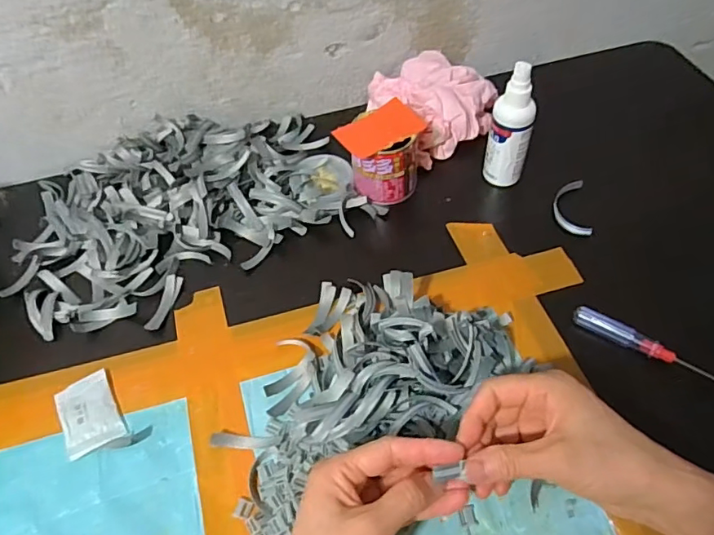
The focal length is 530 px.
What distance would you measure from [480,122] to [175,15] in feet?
1.050

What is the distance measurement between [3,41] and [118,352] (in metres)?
0.297

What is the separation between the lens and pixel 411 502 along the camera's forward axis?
303mm

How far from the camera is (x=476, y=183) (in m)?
0.584

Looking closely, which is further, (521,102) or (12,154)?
(12,154)

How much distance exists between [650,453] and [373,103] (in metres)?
0.431

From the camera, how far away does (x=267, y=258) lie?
51.5cm

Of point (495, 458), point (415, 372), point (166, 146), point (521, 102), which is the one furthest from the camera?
point (166, 146)

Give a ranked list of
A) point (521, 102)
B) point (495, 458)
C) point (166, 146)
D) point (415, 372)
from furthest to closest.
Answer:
point (166, 146) → point (521, 102) → point (415, 372) → point (495, 458)

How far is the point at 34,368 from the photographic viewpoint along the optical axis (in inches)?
18.22

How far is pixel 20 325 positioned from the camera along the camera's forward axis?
47.6cm

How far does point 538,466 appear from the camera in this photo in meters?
0.311

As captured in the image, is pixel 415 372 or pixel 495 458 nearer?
pixel 495 458

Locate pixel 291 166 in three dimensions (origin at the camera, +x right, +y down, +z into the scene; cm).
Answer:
(-6.7, -10.4, 55.5)

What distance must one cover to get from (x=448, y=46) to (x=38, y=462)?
571mm

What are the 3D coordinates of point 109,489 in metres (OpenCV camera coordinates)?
(-0.177, 0.160, 0.392)

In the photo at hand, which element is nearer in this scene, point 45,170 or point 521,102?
point 521,102

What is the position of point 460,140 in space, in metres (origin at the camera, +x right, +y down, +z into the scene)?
(0.113, -0.138, 0.572)

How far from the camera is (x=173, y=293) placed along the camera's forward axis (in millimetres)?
490

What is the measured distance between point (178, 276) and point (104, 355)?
9.0 centimetres

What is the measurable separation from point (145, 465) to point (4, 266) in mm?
255

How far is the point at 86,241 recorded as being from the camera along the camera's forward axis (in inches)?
20.58

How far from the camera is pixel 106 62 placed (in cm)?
52.8
